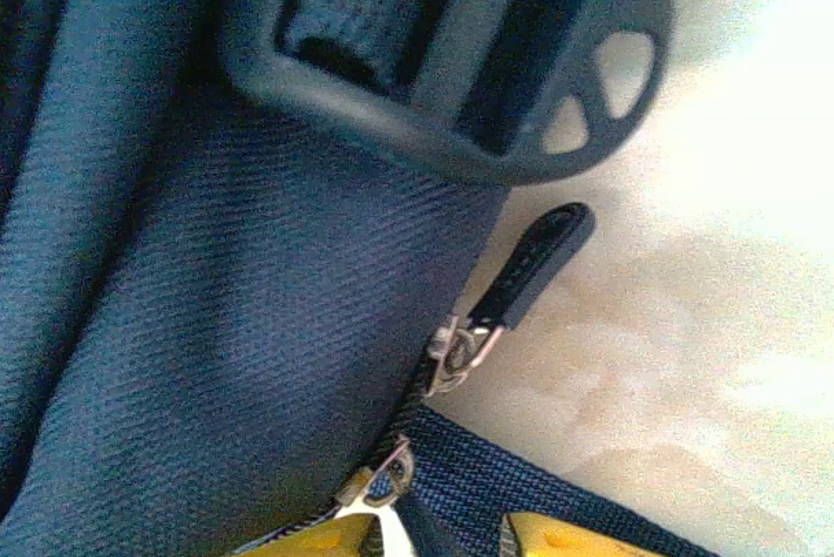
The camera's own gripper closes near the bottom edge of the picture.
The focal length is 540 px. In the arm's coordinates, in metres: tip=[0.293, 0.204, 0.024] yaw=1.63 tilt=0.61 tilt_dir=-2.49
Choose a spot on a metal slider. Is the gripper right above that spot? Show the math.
Metal slider: pixel (390, 475)
Going straight down, the gripper lands at: (457, 528)
Offset right in the image ≈ -0.009 m
Offset up in the image ≈ 0.012 m
Image right, in the arm's axes = (cos(yaw), sin(yaw)) = (cos(1.63), sin(1.63)) = (-0.059, 0.998)
Image up, in the arm's axes = (-sin(yaw), cos(yaw)) = (-0.998, -0.059)
Move = offset right × image right + offset up × image up = -0.009 × (-0.059, 0.998) + 0.012 × (-0.998, -0.059) = (-0.011, -0.010) m
Target = tip + move = (0.293, 0.204) + (-0.011, -0.010) = (0.282, 0.194) m
Distance to move = √((-0.011)² + (-0.010)²) = 0.015 m
Lined up (within 0.02 m)? 0.015 < 0.02, so yes
